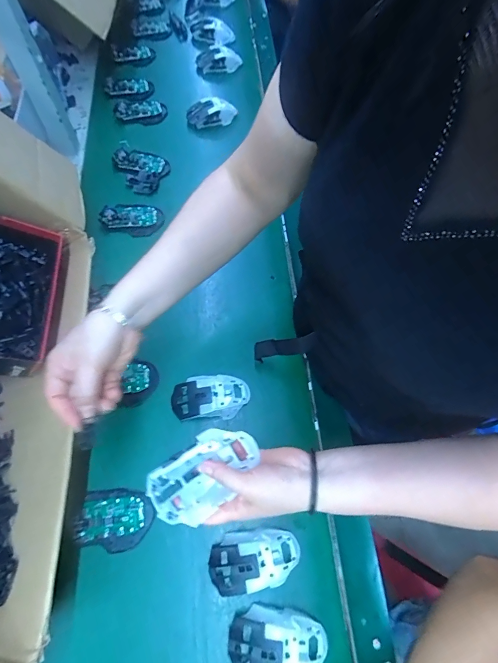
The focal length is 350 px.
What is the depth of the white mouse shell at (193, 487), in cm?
35.5
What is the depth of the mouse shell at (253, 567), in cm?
44.3
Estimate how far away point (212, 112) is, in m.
0.773
